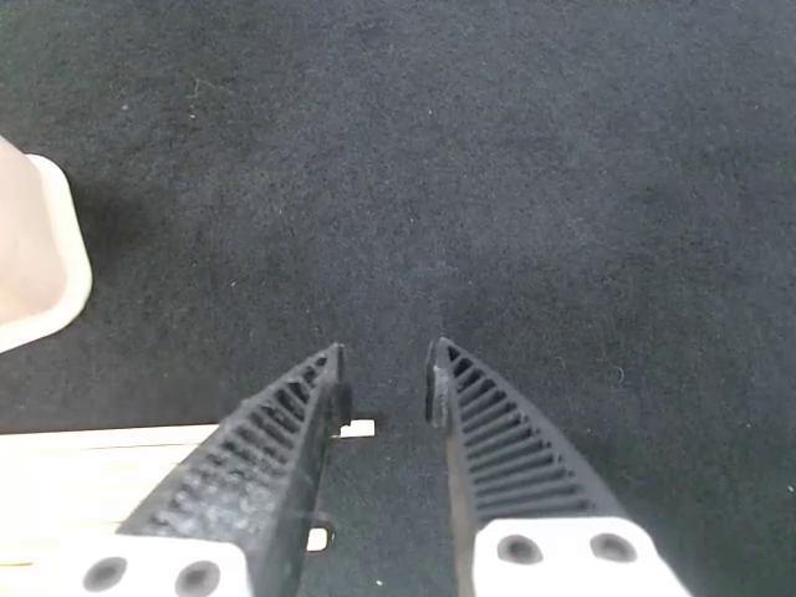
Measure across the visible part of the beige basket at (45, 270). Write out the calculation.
Physical size ≈ 6.7 cm
Edges: (46, 159), (46, 335)
Size in the image = 335 - 159 = 176 px
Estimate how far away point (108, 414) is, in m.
0.189
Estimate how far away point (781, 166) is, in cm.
19.4
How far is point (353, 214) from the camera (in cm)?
20.1
